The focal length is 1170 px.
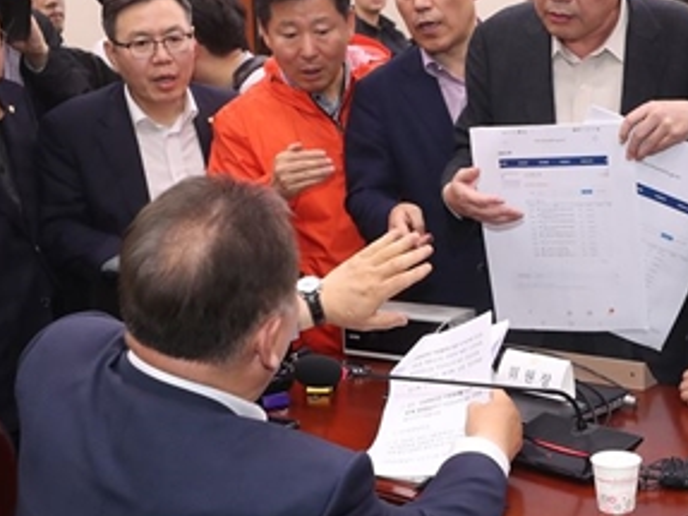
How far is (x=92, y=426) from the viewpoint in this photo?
139cm

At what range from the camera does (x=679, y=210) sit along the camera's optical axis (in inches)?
73.4

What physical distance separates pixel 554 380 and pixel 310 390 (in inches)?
18.2

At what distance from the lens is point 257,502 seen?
1.26 metres

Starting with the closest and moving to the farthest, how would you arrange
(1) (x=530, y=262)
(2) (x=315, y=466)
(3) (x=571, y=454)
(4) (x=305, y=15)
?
(2) (x=315, y=466)
(3) (x=571, y=454)
(1) (x=530, y=262)
(4) (x=305, y=15)

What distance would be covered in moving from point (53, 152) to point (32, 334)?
46cm

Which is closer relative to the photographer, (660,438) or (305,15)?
(660,438)

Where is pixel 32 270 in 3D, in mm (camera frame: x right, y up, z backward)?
(-653, -26, -2560)

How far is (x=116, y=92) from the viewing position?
9.17ft

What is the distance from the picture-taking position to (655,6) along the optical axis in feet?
7.10

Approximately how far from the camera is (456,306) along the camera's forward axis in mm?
2328

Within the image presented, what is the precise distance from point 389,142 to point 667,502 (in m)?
1.14

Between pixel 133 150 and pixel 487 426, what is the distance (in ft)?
4.78

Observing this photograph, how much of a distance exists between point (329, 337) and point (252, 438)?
979 millimetres

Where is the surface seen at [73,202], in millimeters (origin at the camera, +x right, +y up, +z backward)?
(-612, 125, -2750)

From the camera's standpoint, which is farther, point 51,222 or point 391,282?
point 51,222

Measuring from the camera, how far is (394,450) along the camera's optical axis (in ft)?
5.48

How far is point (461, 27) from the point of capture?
7.87 feet

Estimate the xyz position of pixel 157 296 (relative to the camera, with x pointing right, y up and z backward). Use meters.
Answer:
(-0.21, -0.04, -1.33)

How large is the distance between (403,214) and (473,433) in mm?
613

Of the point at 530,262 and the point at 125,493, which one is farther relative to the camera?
the point at 530,262

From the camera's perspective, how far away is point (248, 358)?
137cm

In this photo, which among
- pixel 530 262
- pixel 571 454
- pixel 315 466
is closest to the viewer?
pixel 315 466
